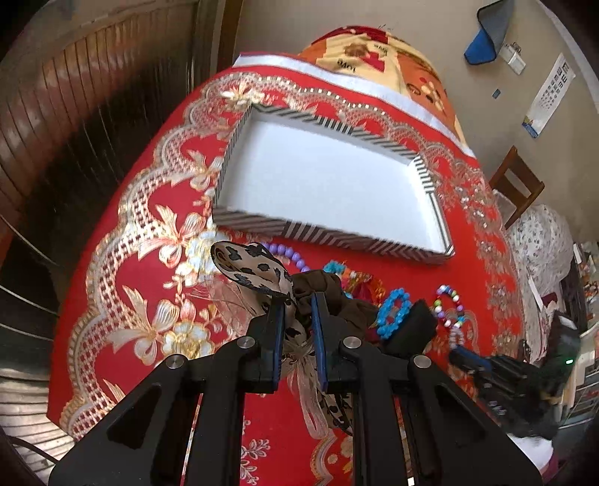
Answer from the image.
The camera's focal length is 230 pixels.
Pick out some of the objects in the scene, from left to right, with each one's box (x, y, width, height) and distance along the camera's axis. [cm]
1. striped white box: [213, 104, 241, 159], 31.0 cm
2. multicolored bead bracelet: [268, 243, 42, 29], 24.9 cm
3. dark brown scrunchie: [292, 270, 86, 68], 13.5 cm
4. multicolored bead bracelet: [323, 260, 63, 47], 23.0 cm
5. multicolored bead bracelet: [376, 288, 36, 51], 25.0 cm
6. multicolored bead bracelet: [434, 284, 32, 65], 26.3 cm

